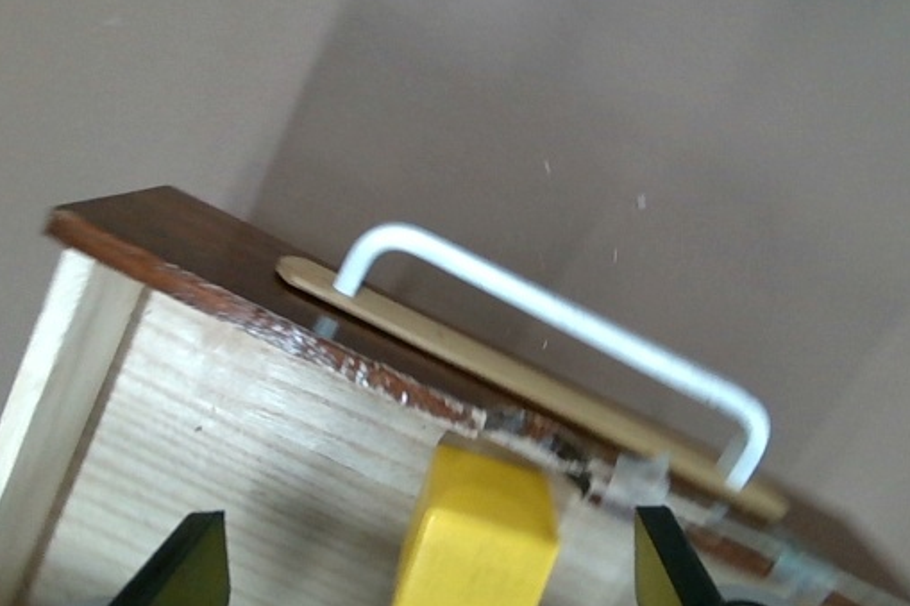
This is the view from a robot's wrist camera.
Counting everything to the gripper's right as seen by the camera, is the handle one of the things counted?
Yes

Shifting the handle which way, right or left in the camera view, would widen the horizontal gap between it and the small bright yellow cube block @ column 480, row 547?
Right

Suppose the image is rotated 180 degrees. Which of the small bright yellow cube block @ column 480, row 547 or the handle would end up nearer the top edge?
The small bright yellow cube block

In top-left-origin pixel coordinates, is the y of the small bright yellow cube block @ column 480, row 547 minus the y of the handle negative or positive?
Positive

